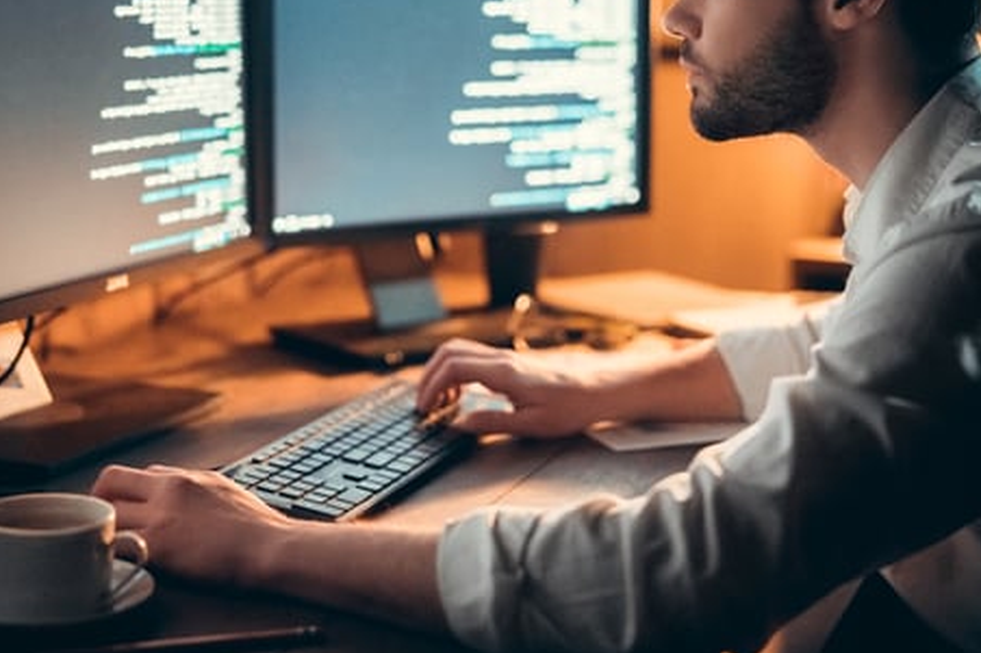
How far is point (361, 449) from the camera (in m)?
1.355
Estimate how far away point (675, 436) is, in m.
1.515
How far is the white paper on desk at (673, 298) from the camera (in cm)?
207.8
